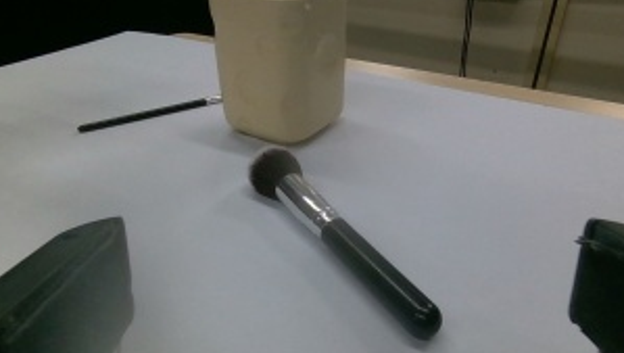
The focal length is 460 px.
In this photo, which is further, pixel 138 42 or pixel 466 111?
pixel 138 42

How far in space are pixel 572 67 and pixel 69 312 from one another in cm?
158.3

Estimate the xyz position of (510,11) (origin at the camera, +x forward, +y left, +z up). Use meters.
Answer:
(1.381, -0.592, 0.491)

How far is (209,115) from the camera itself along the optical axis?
41.1cm

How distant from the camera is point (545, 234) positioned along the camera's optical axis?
0.26 meters

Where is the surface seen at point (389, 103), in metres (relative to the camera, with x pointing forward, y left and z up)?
(0.425, -0.071, 0.067)

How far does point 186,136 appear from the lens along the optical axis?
37.5 cm

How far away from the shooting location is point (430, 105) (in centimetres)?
41.9

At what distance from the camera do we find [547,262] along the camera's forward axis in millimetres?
236

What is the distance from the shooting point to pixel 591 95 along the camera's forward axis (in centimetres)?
138.3

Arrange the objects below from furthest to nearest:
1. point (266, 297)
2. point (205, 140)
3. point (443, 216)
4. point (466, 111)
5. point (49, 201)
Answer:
point (466, 111)
point (205, 140)
point (49, 201)
point (443, 216)
point (266, 297)

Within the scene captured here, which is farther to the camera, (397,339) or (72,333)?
(397,339)

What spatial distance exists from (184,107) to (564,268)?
33.4 cm

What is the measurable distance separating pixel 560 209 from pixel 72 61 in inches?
22.22

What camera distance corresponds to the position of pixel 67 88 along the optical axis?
1.596 feet

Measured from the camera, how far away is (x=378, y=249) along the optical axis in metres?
0.25

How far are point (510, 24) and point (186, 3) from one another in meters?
0.95

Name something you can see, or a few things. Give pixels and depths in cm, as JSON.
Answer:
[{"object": "cream cup", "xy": [282, 53], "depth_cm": 31.5}]
